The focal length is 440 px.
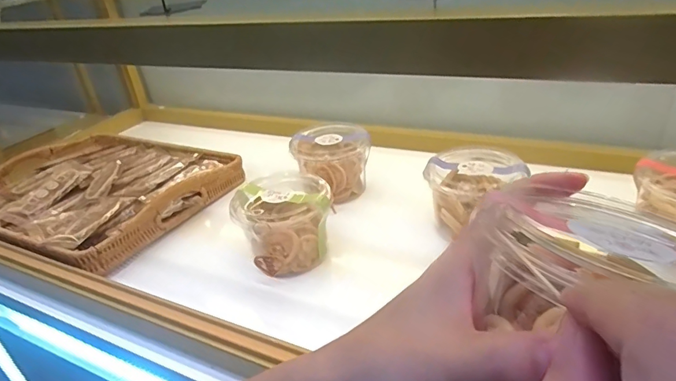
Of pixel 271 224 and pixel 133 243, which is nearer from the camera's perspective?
pixel 271 224

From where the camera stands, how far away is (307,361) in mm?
228

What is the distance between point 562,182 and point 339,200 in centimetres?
43.6

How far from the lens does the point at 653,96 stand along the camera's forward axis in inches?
28.34

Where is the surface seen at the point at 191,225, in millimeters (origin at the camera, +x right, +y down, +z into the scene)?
(-217, 52, 658)

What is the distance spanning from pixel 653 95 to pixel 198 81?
973mm

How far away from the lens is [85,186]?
2.394 feet

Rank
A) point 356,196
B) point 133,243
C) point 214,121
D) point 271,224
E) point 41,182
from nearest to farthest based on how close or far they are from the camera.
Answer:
1. point 271,224
2. point 133,243
3. point 356,196
4. point 41,182
5. point 214,121

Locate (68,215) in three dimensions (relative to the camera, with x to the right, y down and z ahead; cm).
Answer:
(-39.5, 3.6, 65.3)

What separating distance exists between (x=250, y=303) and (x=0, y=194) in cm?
46.5

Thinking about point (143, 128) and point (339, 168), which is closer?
point (339, 168)

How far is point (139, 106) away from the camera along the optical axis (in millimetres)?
1121

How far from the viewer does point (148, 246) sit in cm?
60.1

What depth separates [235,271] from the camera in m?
0.709

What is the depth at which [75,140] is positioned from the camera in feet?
3.054

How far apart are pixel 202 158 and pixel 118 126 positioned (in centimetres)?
42.8

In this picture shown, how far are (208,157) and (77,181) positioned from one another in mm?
216

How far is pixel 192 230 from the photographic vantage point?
660 mm

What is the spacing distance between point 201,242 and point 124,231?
0.406 ft

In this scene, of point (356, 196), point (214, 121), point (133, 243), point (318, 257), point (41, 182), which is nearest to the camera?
point (318, 257)

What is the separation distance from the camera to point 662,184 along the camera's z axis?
482 millimetres

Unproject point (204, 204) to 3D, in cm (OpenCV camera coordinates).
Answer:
(-20.3, 2.2, 67.6)

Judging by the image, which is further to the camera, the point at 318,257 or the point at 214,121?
the point at 214,121
